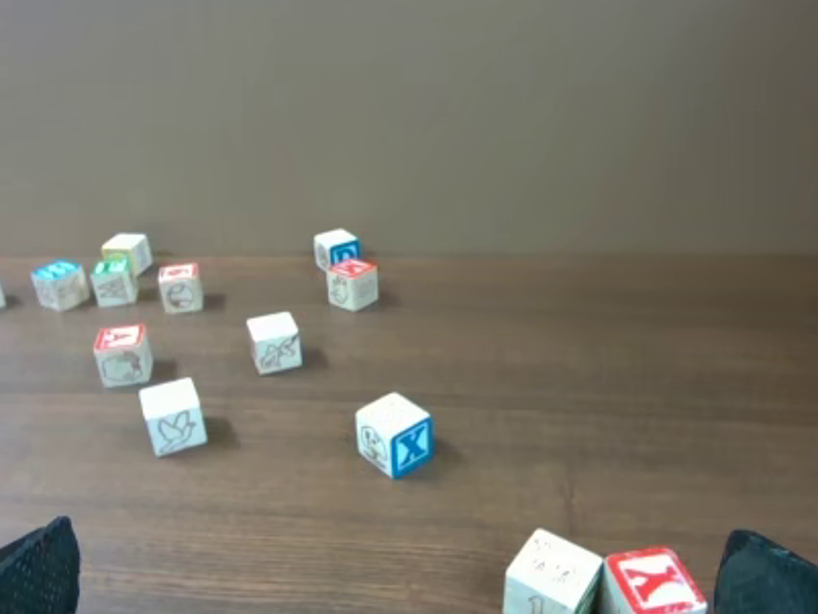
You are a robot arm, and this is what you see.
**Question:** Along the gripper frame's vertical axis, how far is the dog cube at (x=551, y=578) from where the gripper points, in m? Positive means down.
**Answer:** 0.130

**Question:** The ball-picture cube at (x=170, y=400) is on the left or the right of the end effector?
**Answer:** left

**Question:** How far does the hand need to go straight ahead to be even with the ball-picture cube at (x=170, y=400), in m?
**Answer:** 0.248

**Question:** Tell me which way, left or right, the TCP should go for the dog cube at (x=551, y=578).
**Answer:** right

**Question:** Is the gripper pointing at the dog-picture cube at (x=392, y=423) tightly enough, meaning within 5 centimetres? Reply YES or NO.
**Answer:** NO.

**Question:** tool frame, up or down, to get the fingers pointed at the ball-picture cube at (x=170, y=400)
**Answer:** down

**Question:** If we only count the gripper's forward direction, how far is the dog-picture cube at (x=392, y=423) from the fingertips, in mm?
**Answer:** 220

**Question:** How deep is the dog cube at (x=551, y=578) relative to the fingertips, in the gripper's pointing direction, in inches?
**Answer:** 4.8

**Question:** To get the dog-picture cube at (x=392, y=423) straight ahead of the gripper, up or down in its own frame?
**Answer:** down

